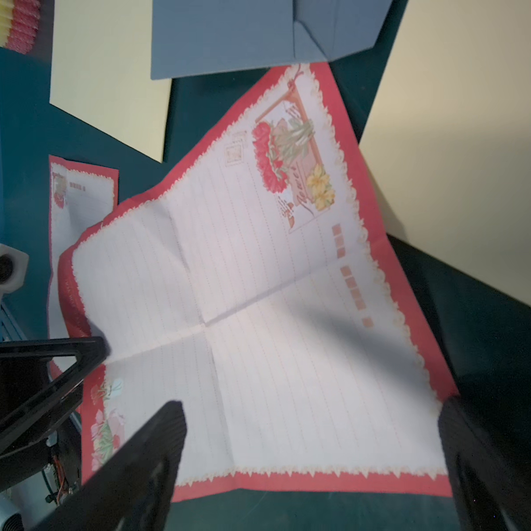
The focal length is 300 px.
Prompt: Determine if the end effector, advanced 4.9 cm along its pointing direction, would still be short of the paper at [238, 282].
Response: Yes

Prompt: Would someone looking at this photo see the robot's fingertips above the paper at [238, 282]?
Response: No.

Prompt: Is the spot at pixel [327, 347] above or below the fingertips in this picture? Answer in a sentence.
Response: The spot at pixel [327, 347] appears above the fingertips in the picture.

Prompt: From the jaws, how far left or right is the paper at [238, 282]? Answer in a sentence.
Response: With respect to the gripper tips, the lateral displacement of the paper at [238, 282] is 3.4 cm left.

